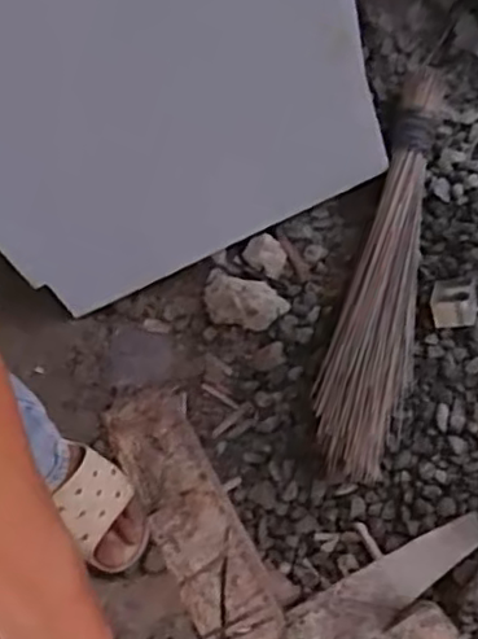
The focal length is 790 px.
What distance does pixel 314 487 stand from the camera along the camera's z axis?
3.226 ft

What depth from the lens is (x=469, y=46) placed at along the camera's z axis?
1.088m

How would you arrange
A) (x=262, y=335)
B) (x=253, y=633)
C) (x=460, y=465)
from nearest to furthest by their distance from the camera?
(x=253, y=633) < (x=460, y=465) < (x=262, y=335)

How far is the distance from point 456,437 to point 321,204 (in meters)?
0.350

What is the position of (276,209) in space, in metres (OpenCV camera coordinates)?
(0.050, -0.142, 1.043)

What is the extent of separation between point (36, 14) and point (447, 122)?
52.3cm

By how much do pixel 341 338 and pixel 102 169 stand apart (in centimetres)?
37.6

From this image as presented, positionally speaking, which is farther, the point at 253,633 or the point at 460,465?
the point at 460,465

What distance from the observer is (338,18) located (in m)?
0.872

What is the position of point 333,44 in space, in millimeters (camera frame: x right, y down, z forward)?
(105, -300, 892)

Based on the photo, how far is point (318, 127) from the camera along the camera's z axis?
96.4 centimetres

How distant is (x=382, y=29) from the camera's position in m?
1.146

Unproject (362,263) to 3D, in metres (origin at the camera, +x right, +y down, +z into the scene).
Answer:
(0.157, -0.070, 1.003)

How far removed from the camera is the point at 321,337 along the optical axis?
103.6cm

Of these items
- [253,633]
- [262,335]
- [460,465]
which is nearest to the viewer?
[253,633]

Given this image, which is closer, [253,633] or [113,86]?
[253,633]

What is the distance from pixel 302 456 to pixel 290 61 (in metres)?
0.472

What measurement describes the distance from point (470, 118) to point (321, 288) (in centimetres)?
30.2

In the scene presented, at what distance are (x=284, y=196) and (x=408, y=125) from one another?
0.188 metres

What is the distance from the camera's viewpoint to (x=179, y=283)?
1097 millimetres

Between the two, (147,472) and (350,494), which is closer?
(147,472)

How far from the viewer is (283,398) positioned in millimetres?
1032

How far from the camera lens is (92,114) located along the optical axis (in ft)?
3.274
